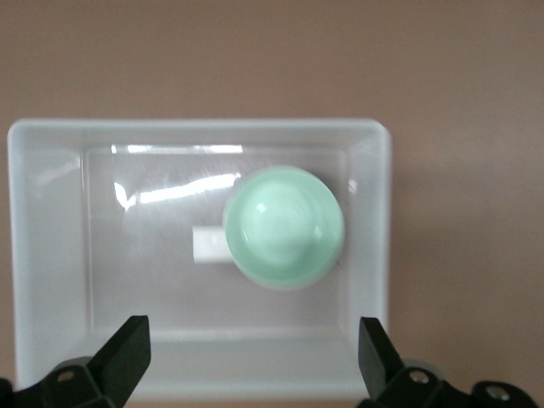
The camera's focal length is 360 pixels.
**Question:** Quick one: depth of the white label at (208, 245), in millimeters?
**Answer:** Maybe 402 mm.

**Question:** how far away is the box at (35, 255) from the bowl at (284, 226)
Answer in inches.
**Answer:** 9.5 in or so.

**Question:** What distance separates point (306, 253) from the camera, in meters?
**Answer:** The depth is 0.402 m.

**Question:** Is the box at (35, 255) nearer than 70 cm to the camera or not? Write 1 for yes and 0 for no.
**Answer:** 1

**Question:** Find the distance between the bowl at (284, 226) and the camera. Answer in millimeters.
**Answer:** Its depth is about 398 mm.

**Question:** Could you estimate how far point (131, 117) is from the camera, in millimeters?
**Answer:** 392 mm or so.

